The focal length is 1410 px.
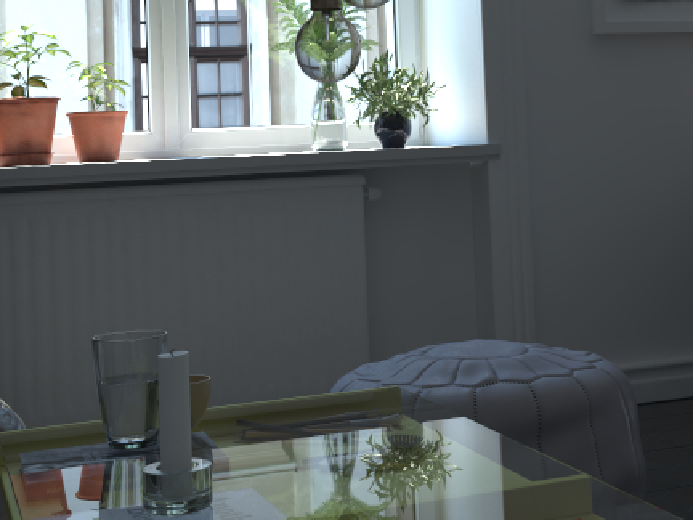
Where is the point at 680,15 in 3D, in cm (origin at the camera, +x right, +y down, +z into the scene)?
(99, -72, 409)

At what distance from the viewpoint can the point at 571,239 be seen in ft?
13.3

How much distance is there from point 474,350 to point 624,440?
340mm

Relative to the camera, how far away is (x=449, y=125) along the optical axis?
4.20 metres

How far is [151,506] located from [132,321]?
2156 millimetres

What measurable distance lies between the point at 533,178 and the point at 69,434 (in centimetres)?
469

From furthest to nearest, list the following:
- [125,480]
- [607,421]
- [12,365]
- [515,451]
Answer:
[125,480], [515,451], [12,365], [607,421]

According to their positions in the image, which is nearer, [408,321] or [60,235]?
[60,235]

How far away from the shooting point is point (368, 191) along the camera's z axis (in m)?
3.91

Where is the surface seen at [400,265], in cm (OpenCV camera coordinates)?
(15, 1, 402)

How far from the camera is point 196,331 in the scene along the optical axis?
12.4 ft

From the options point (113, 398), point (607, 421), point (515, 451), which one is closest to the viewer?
point (113, 398)

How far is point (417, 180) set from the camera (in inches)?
158

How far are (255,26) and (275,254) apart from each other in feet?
2.63

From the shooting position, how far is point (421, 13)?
14.3 ft

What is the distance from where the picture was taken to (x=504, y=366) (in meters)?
2.61

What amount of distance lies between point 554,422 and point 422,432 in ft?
16.2

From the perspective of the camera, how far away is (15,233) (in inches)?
143

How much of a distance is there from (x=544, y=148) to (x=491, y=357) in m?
1.44

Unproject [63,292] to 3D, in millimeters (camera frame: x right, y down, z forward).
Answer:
(-698, 72, 3684)

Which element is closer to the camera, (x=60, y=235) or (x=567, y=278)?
(x=60, y=235)

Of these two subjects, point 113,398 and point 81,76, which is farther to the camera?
point 81,76

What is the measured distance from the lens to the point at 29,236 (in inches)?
144
